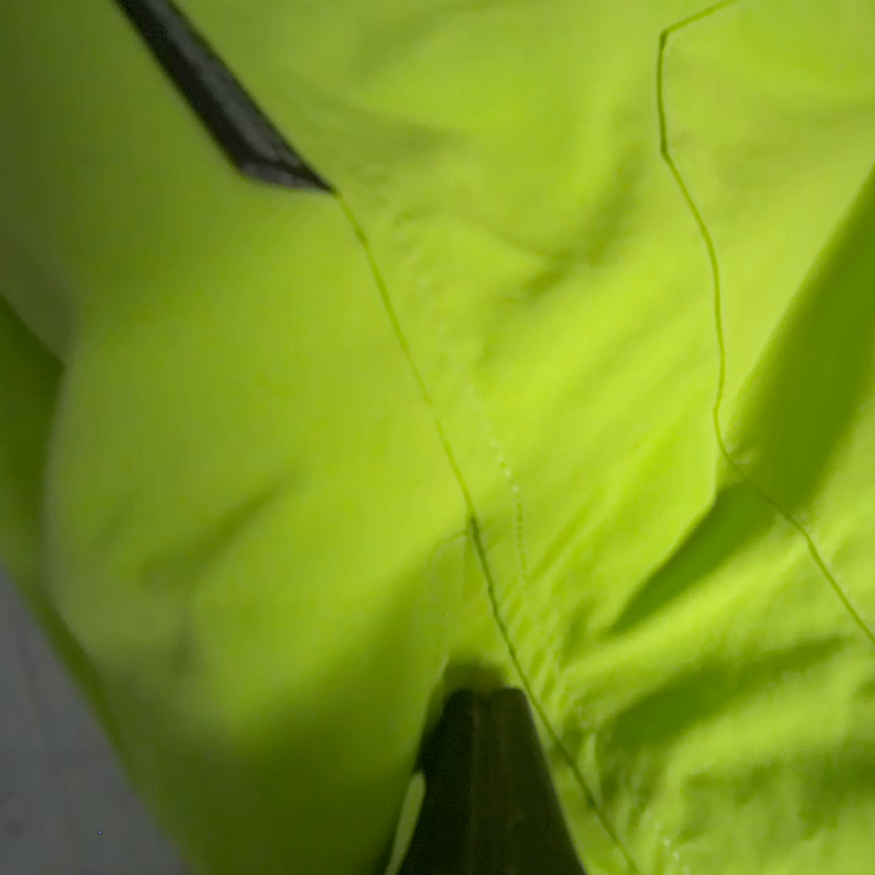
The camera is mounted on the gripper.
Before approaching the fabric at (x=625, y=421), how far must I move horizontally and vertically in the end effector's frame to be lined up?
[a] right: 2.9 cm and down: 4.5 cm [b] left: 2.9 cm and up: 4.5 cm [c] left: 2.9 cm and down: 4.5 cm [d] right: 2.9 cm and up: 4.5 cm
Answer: d
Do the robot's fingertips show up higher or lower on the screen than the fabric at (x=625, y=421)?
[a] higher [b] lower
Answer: b
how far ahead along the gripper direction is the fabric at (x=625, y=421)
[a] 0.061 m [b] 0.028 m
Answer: b
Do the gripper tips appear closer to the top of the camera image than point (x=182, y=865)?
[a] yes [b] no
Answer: a
